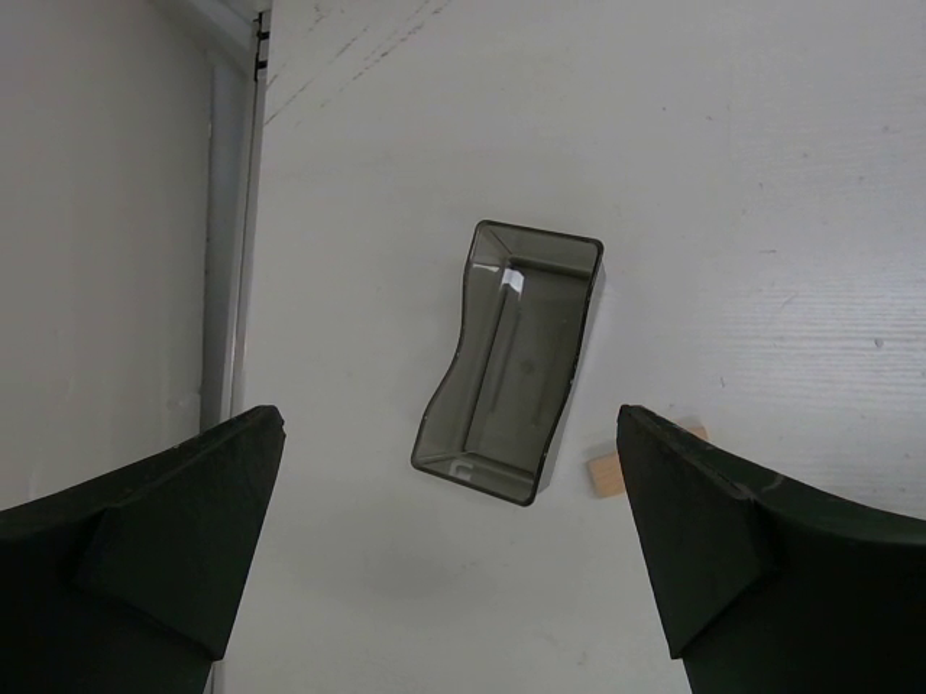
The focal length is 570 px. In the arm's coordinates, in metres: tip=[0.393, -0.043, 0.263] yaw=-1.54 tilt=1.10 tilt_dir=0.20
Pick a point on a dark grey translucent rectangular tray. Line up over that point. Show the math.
Dark grey translucent rectangular tray: at (486, 440)
Going straight down, the gripper lands at: (575, 441)
Gap right in the image ≈ -0.062 m
Gap up in the image ≈ 0.001 m
Image right, in the arm's axes = (cos(yaw), sin(yaw)) = (cos(-1.54), sin(-1.54)) = (0.031, -1.000)
Image up, in the arm's axes = (-sin(yaw), cos(yaw)) = (1.000, 0.031)
Move = gap right × image right + gap up × image up = -0.062 × (0.031, -1.000) + 0.001 × (1.000, 0.031) = (-0.001, 0.062) m
Target = tip + move = (0.393, -0.043) + (-0.001, 0.062) = (0.392, 0.019) m
Length of the move = √((-0.001)² + 0.062²) = 0.062 m
Lined up to begin with (within 0.02 m)? 0.062 ≥ 0.02, so no
